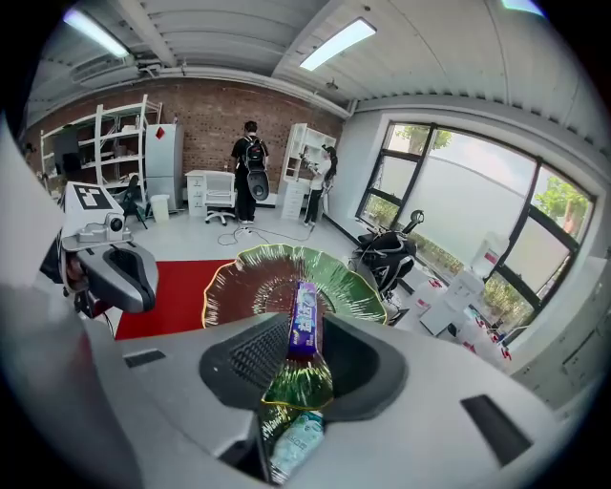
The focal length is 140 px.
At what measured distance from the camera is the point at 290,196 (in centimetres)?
282.7

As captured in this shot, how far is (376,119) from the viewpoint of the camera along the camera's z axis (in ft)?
7.08

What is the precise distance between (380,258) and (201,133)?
3393mm

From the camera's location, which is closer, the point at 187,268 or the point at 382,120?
the point at 187,268

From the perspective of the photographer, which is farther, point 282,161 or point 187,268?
point 282,161

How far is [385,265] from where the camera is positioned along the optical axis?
59.3 centimetres

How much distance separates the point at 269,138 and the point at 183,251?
8.630ft

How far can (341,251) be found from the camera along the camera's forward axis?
2.48 metres

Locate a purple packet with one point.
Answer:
[305,315]

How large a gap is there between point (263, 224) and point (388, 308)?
235.1cm

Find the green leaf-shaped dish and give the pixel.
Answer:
(250,287)

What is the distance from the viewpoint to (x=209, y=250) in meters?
1.63

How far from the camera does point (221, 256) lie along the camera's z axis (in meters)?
1.62

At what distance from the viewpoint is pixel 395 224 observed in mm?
2383

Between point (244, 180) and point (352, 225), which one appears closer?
point (244, 180)

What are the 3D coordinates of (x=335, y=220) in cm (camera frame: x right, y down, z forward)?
(76.1, -53.7, 341.4)

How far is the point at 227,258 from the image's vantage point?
5.430 feet

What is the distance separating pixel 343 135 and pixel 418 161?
6.382ft

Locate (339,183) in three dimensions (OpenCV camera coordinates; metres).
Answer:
(0.838, -1.388, 3.233)
